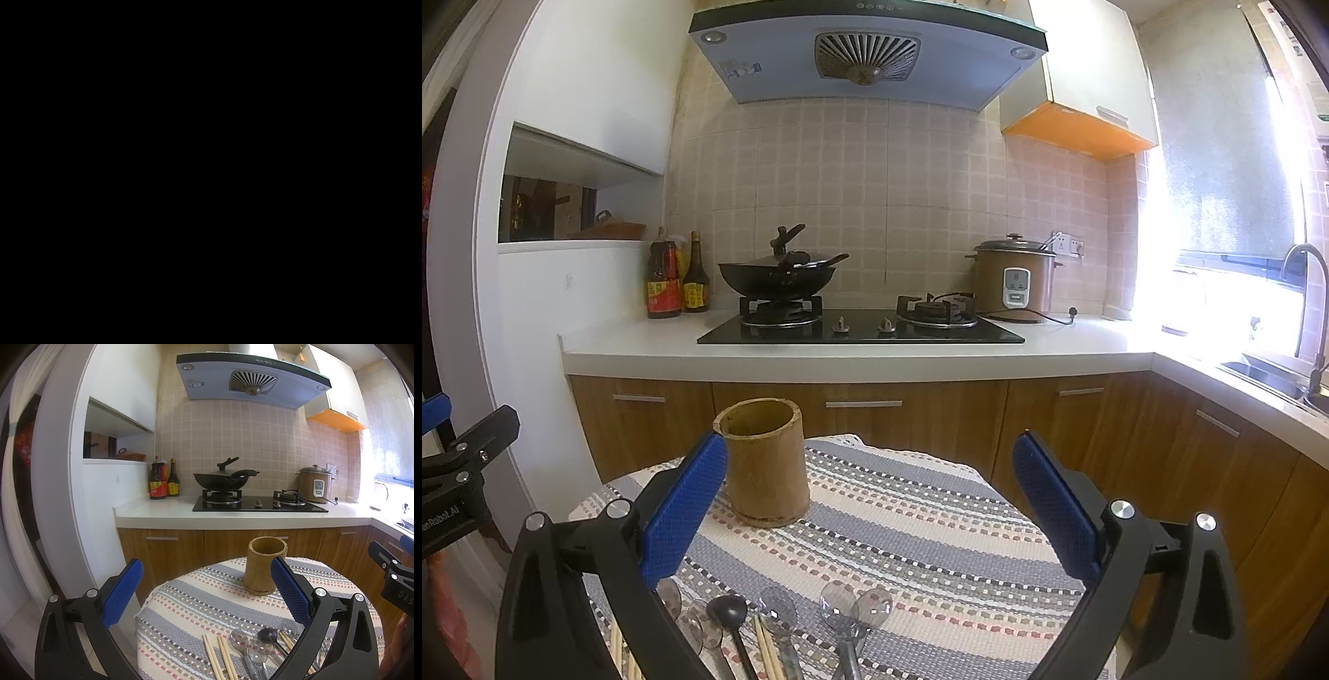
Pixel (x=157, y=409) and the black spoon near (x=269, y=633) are 142.6cm apart.
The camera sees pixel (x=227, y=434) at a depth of 107.0cm.
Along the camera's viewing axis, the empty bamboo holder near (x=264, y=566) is 32.2cm out.
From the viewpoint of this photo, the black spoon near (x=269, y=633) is 23.4cm away.
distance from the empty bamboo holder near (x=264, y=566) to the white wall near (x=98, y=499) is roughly 60.4cm
